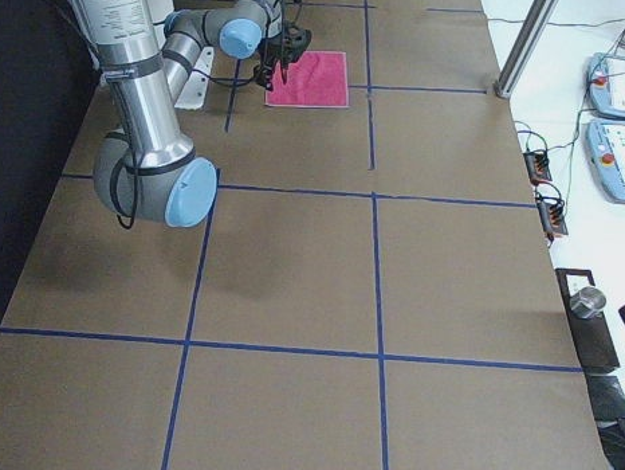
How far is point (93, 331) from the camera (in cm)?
103.7
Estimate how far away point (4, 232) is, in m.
1.205
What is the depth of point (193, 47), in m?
1.017
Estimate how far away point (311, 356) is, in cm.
100.8
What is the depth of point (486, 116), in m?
1.403
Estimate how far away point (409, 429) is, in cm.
93.1
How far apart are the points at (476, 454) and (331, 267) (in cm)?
45.2
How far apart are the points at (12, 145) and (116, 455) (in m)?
0.751
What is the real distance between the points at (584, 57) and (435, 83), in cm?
64.3
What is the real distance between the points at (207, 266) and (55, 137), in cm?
65.8
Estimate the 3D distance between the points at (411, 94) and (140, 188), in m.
0.944
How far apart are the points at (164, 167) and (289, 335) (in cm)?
46.9
